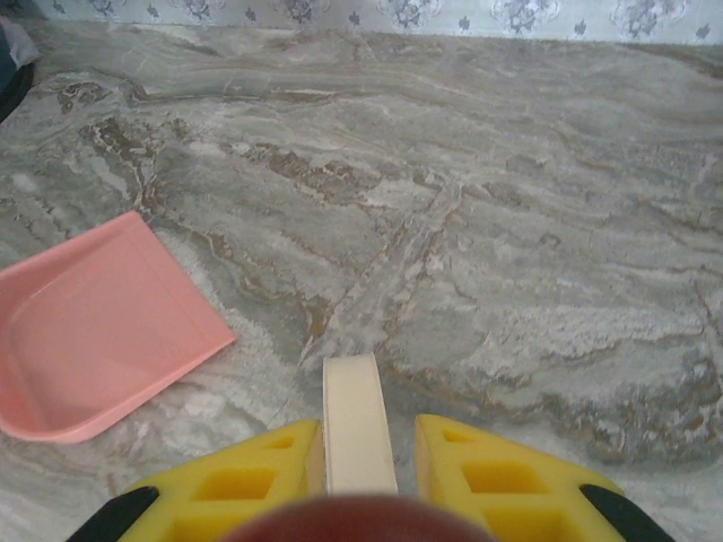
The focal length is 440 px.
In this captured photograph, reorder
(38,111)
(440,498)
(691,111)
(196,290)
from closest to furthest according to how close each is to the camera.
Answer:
(440,498)
(196,290)
(691,111)
(38,111)

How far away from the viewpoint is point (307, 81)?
43.5 centimetres

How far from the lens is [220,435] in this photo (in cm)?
25.6

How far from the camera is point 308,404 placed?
10.37 inches

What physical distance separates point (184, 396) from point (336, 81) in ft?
1.055

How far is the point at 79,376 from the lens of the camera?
27.7 cm

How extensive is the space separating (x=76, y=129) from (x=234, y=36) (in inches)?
7.67

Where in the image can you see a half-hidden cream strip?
(356,390)

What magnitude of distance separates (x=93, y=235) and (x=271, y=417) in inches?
7.49

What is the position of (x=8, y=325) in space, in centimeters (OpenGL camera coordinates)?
(-24.2, -3.7, -29.8)

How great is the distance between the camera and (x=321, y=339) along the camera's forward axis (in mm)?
286

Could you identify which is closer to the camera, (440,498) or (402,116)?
(440,498)

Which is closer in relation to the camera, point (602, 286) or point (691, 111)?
point (602, 286)

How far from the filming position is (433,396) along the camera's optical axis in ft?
0.864

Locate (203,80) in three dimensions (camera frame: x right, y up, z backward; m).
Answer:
(-0.161, 0.193, -0.443)

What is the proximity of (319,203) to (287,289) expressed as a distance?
8.0 centimetres

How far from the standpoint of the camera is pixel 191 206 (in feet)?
1.159

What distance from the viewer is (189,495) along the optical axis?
0.209ft
